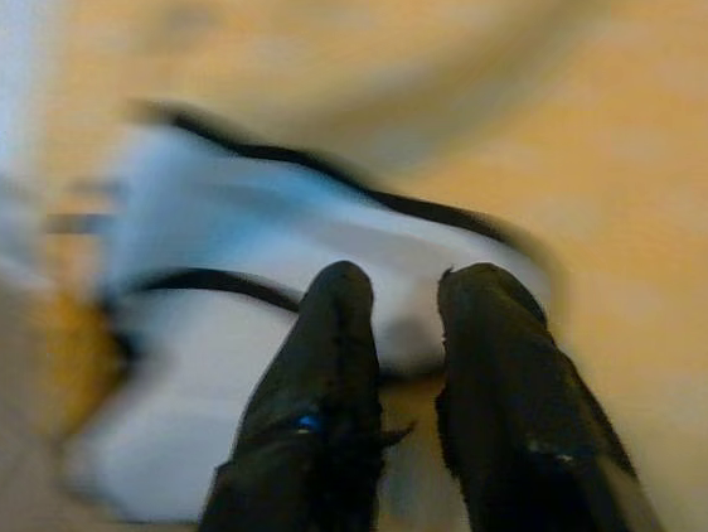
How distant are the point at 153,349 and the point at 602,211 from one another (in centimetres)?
12.3

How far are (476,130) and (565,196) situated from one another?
0.105 ft

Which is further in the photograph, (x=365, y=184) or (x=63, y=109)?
(x=63, y=109)

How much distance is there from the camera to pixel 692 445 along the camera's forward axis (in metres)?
0.104

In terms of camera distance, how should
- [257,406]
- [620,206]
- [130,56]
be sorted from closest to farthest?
[257,406] < [620,206] < [130,56]

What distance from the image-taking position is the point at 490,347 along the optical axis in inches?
2.84

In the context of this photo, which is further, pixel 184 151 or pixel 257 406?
pixel 184 151

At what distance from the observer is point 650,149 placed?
0.131 meters

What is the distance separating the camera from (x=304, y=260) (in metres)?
0.140

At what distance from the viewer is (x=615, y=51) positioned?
0.144 m

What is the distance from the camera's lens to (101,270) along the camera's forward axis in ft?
0.456

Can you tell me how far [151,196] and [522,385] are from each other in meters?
0.105

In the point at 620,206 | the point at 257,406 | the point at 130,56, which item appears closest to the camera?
the point at 257,406

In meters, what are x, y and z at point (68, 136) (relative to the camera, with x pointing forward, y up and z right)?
(0.173, 0.043, -0.096)

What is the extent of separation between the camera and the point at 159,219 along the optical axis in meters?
0.135

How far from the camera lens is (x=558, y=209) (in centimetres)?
12.9

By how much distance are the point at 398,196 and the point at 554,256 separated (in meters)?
0.045

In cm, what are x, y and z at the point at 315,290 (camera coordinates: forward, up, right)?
(9.3, -0.4, -0.7)

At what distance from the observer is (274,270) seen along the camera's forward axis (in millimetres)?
140

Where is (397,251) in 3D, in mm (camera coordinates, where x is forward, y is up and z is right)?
(136, 4, 11)

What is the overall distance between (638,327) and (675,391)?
1.5 centimetres

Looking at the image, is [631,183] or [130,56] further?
[130,56]

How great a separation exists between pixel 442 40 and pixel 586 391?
0.115m
